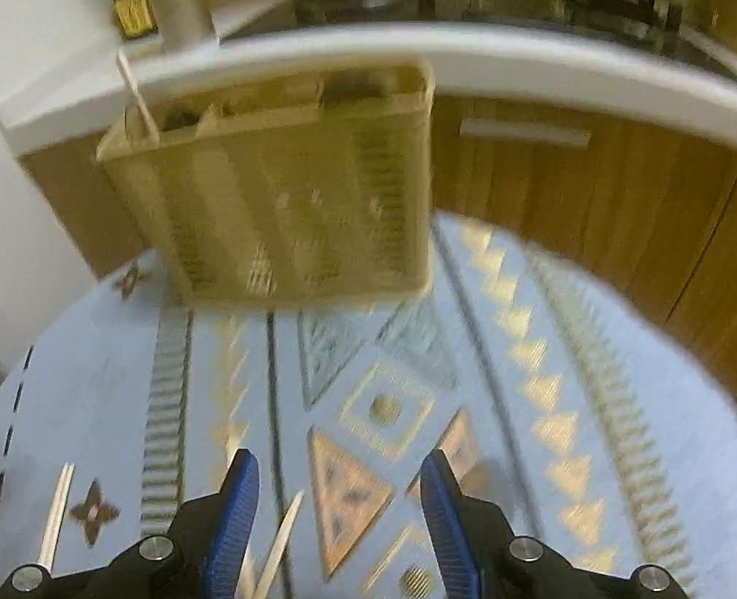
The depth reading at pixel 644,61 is 38.4 cm.
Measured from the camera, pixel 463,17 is 44.9 cm away.
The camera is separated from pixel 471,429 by 24.2 cm.
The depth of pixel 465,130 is 45.2 cm.
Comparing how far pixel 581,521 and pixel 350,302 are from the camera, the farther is pixel 350,302.
